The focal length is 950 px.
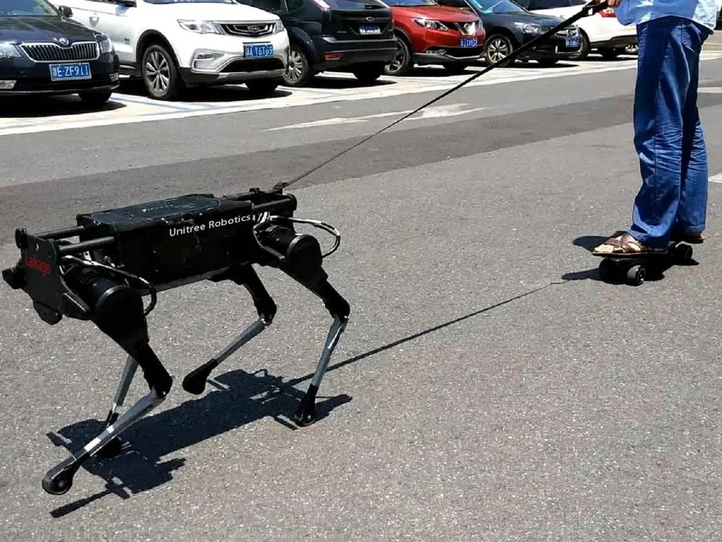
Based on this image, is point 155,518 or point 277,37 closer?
point 155,518

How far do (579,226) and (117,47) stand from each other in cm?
909

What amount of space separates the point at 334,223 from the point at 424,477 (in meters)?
3.35

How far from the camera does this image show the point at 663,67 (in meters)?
4.57

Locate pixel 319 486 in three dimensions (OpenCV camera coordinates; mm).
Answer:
(-123, 641, 2832)

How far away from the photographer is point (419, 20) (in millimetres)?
16906

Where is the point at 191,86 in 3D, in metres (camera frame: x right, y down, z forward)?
(-2.28, -2.48, 12.83)

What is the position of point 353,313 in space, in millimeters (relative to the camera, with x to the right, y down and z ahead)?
(-35, 196, 4383)

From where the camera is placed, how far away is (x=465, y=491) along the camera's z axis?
111 inches

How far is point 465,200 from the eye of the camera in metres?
6.79

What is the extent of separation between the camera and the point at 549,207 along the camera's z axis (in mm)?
6586

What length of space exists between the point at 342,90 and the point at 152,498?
495 inches

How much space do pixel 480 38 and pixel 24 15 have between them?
339 inches

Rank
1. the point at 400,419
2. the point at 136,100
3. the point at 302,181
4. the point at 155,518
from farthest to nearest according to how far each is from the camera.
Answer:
the point at 136,100, the point at 302,181, the point at 400,419, the point at 155,518

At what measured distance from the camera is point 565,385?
140 inches

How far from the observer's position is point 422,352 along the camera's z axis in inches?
153

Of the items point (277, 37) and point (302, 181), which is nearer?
point (302, 181)

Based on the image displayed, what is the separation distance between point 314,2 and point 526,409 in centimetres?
1225

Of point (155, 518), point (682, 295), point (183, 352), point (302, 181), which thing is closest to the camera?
point (155, 518)

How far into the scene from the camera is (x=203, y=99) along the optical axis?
13219 millimetres

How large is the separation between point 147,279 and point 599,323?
2.24 metres

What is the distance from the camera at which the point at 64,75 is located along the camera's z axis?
11094 mm

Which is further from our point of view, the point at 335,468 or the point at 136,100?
the point at 136,100
